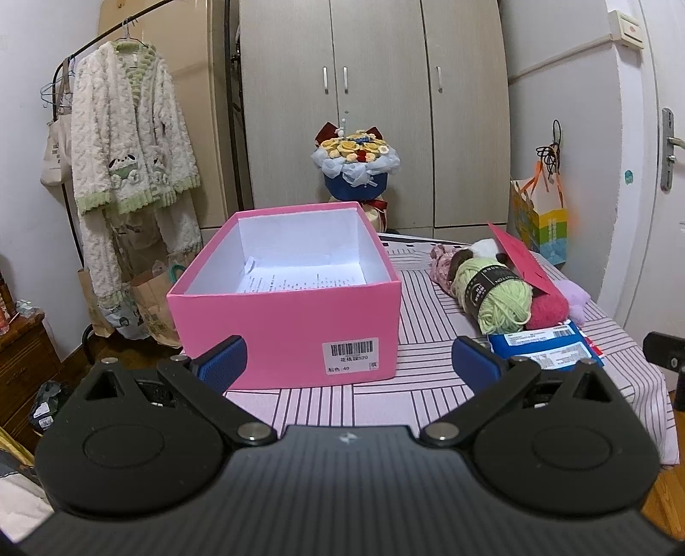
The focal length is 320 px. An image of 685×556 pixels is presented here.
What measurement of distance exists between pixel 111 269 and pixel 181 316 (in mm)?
894

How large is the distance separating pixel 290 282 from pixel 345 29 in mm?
1007

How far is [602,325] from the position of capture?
0.34 m

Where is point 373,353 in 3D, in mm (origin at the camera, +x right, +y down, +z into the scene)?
(25, 81, 281)

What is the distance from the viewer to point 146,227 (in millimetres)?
1264

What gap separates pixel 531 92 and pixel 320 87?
2.616 feet

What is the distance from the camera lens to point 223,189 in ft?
4.19

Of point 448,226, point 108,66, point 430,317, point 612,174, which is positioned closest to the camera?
point 430,317

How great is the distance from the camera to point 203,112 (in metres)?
1.14

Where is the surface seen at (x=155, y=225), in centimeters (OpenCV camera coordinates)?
(-86.6, -17.7, 126.4)

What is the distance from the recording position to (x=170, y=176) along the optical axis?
3.535 ft

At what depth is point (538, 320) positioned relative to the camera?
1.072 ft

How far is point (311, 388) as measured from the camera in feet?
0.97

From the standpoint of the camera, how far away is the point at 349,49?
0.98m

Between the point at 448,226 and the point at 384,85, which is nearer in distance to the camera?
the point at 384,85

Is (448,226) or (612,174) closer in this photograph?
(612,174)

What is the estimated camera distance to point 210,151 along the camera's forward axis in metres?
1.21

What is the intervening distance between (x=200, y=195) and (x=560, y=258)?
1.41 meters

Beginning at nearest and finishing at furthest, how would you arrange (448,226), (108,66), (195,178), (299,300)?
1. (299,300)
2. (108,66)
3. (195,178)
4. (448,226)

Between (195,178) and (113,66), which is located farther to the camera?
(195,178)

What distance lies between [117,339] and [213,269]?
147.6cm

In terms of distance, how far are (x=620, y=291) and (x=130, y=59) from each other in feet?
5.73

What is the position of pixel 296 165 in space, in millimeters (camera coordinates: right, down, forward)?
(-182, -367, 1146)
